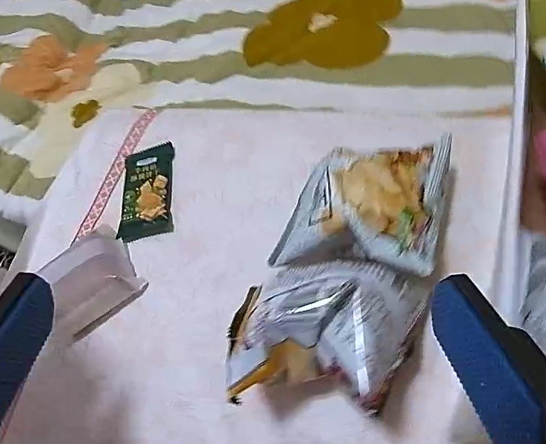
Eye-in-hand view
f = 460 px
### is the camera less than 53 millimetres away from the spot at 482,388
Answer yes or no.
no

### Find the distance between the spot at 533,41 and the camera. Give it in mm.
280 millimetres

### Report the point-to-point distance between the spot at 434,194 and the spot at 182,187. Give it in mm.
218 millimetres

